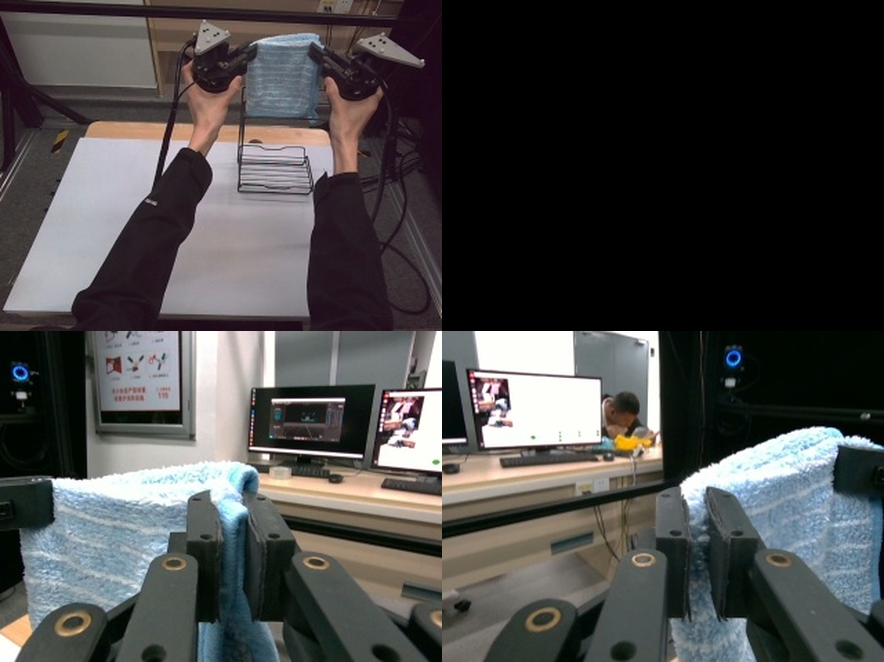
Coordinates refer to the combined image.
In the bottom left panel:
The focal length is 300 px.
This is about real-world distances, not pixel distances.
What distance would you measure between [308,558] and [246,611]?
31mm

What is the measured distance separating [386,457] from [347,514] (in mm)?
440

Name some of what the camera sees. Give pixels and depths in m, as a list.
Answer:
- wall poster (144, 378): 1.428 m

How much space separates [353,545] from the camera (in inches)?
49.70

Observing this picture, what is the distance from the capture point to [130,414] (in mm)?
1515

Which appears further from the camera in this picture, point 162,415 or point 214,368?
point 162,415

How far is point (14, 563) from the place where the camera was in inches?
59.32

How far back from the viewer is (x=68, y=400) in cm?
137.1

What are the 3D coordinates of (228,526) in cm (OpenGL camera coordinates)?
(0.2, -0.9, -9.2)

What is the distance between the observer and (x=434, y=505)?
1112mm

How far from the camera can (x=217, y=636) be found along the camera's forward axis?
91 mm

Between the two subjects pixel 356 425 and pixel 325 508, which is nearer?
pixel 325 508

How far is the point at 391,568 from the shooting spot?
1.22 metres

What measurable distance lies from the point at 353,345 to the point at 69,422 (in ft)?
4.88

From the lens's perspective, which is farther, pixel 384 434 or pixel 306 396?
pixel 306 396

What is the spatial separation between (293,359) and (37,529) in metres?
1.85

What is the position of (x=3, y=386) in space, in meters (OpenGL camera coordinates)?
(-0.951, 0.481, -1.233)

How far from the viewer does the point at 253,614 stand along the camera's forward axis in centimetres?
8.4
